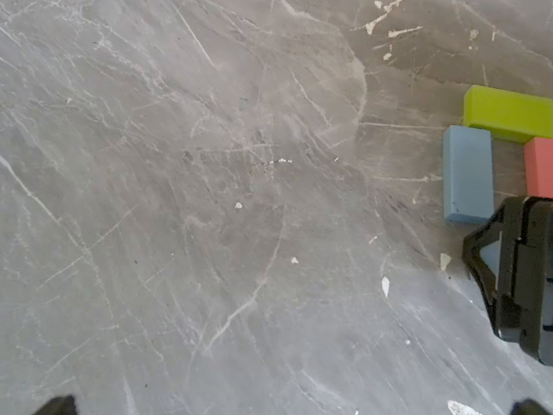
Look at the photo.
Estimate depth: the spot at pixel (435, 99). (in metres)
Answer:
0.322 metres, roughly.
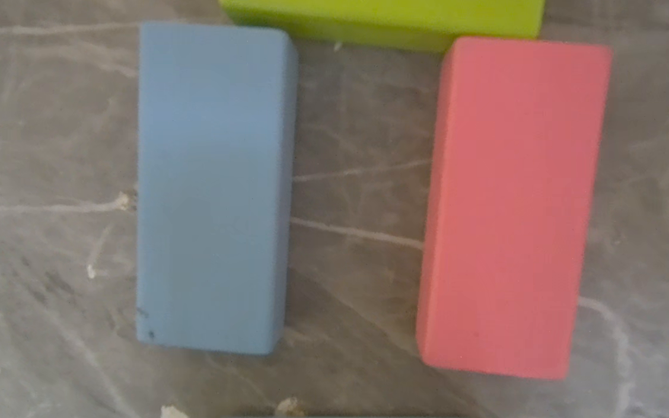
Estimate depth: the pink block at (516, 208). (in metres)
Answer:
0.075 metres, roughly.
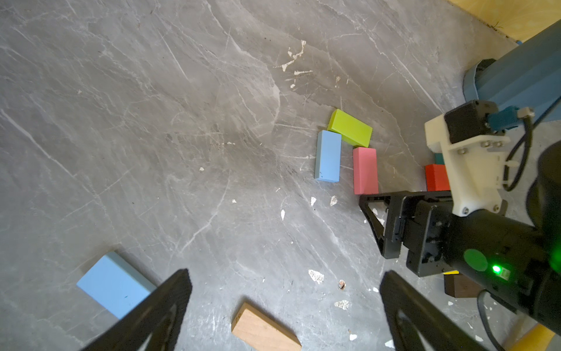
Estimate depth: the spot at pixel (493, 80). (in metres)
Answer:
0.326 metres, roughly.
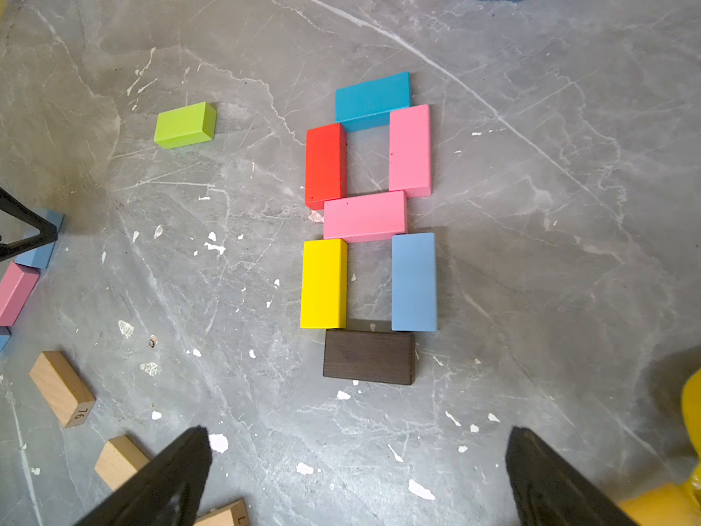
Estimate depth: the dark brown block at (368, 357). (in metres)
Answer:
0.199 metres, roughly.
